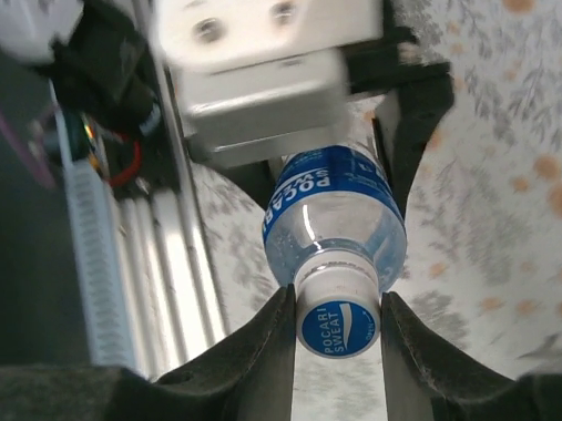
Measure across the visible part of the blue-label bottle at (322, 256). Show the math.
Physical size ≈ 6.0 cm
Endpoints: (274, 276), (403, 224)
Size in pixels = √((403 - 274)² + (276 - 224)²) = 139 px
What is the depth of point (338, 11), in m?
0.109
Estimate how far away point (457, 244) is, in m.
0.455
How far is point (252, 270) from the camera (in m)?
0.448
